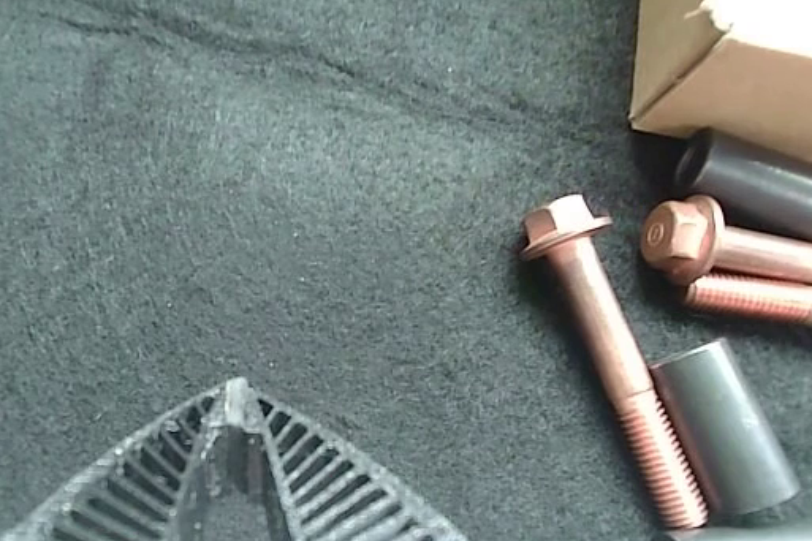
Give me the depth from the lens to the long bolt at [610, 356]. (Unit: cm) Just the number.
15.8

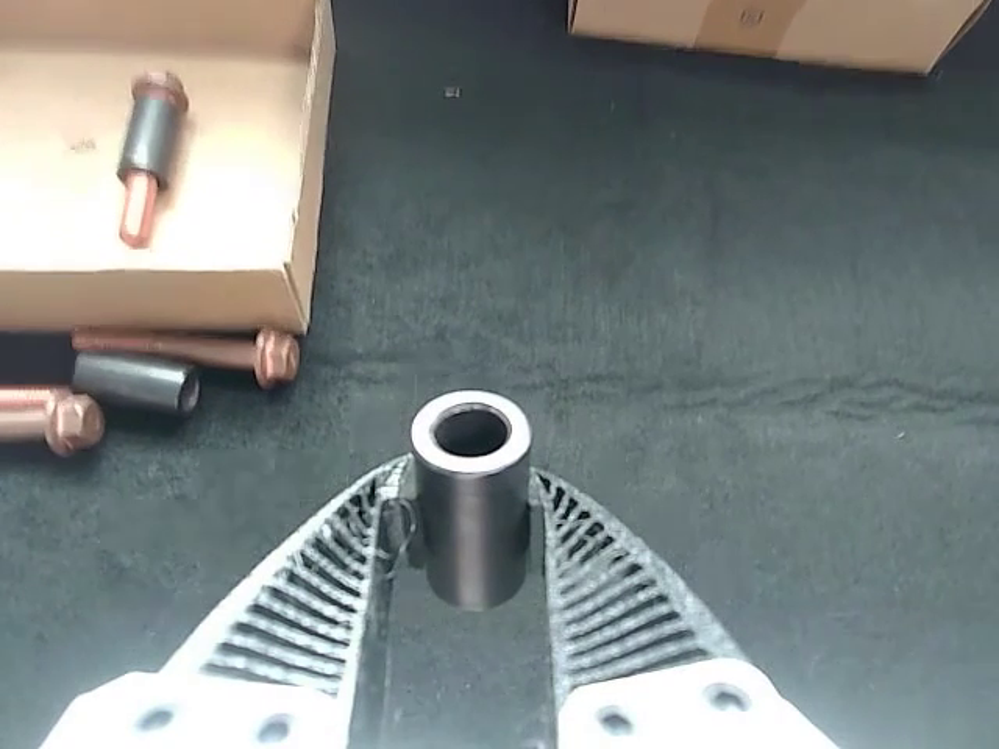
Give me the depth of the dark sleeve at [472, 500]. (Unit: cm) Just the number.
11.1

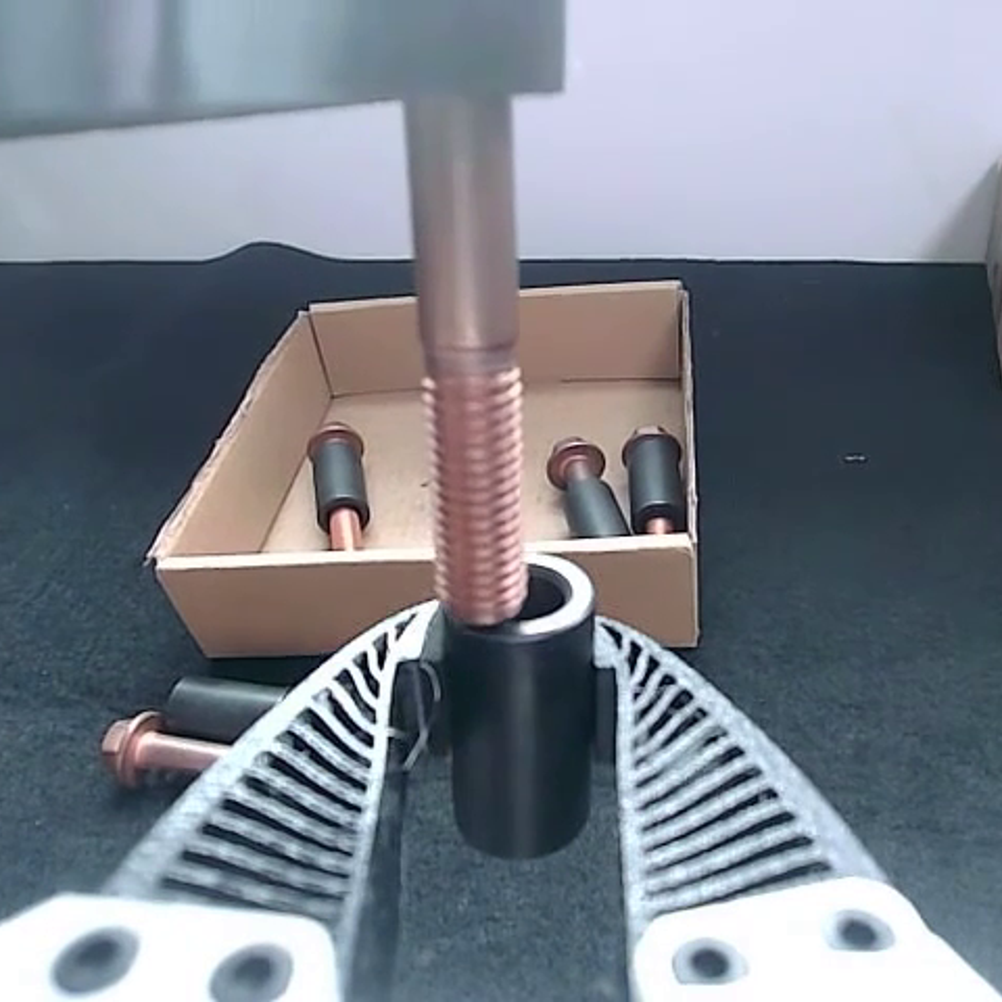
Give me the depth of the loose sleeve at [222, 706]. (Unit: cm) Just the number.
26.4

